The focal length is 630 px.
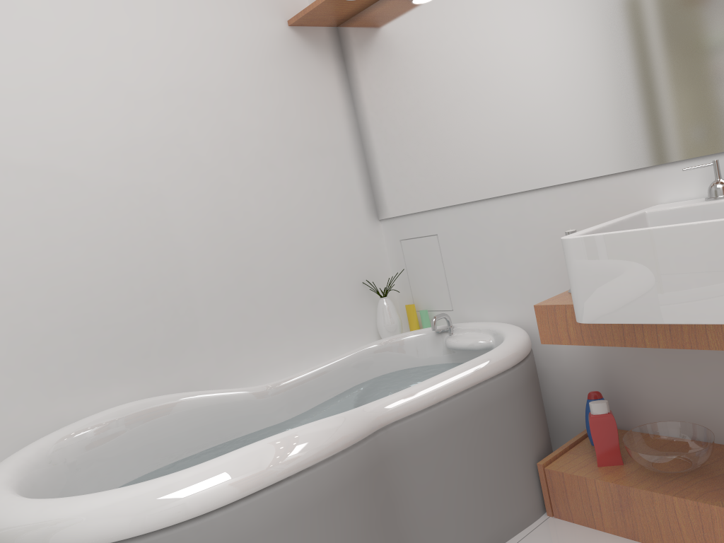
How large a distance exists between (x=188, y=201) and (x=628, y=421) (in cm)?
175

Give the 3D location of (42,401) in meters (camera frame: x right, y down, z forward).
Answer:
(-1.01, 0.41, 1.99)

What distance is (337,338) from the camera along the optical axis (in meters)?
2.71

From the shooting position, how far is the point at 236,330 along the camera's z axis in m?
2.42

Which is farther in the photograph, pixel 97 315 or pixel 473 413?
pixel 97 315

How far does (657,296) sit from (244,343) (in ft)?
5.05

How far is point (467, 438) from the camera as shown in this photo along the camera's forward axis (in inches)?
73.9

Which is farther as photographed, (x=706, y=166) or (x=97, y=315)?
(x=97, y=315)

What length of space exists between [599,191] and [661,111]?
1.03 ft

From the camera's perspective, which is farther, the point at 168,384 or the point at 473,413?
the point at 168,384

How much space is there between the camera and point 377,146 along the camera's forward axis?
279 centimetres

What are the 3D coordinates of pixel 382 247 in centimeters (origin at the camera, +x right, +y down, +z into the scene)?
(9, -11, 290)

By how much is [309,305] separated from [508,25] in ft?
4.31

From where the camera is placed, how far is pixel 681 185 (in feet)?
6.03

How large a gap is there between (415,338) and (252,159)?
979 millimetres

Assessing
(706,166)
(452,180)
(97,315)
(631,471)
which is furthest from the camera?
(452,180)

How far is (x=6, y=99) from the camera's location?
6.49 feet

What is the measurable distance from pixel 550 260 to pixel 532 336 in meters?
0.32

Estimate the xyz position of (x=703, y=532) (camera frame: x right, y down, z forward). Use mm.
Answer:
(896, 686, 1647)

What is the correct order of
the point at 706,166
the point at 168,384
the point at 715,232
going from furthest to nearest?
the point at 168,384
the point at 706,166
the point at 715,232

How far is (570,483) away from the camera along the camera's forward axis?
6.38 feet

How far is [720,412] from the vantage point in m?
1.90

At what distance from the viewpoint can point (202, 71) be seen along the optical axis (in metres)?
2.40
